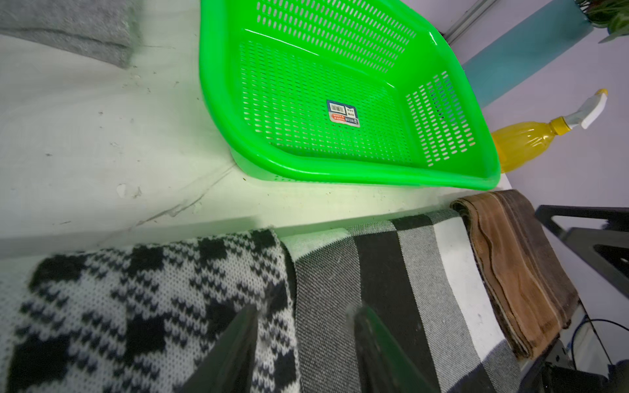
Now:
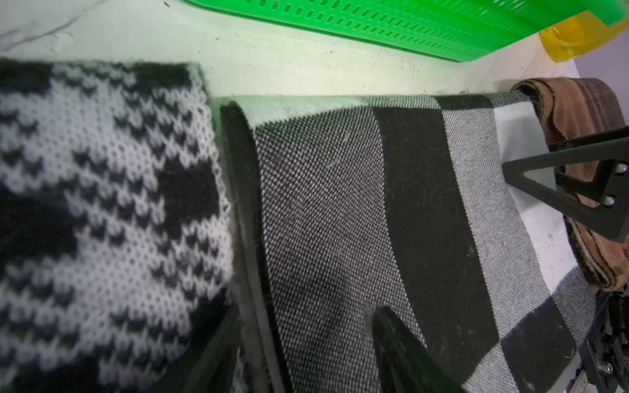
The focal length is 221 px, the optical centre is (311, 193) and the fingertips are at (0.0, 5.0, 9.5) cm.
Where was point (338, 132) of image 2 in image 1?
[334, 257]
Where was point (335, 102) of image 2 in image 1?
[333, 237]
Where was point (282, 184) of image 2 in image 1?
[307, 291]
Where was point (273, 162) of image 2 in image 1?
[303, 280]
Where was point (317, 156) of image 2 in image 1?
[324, 273]
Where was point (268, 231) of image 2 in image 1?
[298, 316]
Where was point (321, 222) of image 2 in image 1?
[324, 309]
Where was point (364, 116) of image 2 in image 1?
[348, 244]
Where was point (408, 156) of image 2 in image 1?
[375, 264]
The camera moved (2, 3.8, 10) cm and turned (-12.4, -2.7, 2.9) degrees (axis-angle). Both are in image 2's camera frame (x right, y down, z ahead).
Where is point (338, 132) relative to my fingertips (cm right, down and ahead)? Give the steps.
Match in image 1: (334, 257)
Lens distortion: small, but non-square pixels can throw off triangulation
Depth ≈ 11.5 cm
Right of the camera ≈ 1.4 cm
Down from the camera ≈ -3.0 cm
Offset = (right, down, depth) − fingertips = (1.4, -3.0, 11.5) − (0.0, 5.0, 9.5) = (1.4, -8.0, 2.0) cm
Between the fingers? no
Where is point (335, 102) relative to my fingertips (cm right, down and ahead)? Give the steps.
Match in image 1: (333, 237)
Lens distortion: small, but non-square pixels can throw off triangulation
Depth ≈ 12.1 cm
Right of the camera ≈ 1.3 cm
Down from the camera ≈ -4.7 cm
Offset = (right, down, depth) − fingertips = (1.3, -4.7, 12.1) − (0.0, 5.0, 9.5) = (1.3, -9.7, 2.6) cm
Between the fingers? no
